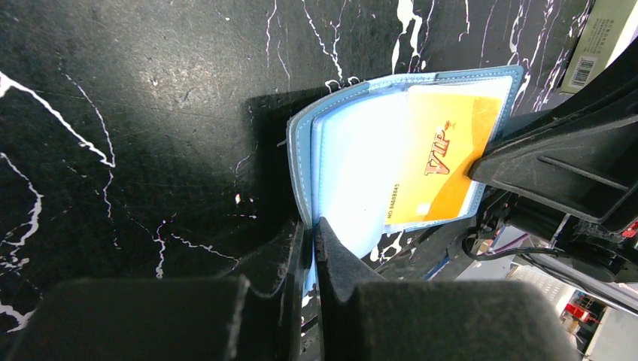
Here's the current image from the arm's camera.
How far away from the viewer does the orange-gold credit card seen at (451, 122) sit? Answer: About 16.6cm
Relative to the gripper, is the orange-gold credit card seen at (451, 122) on the left? Answer: No
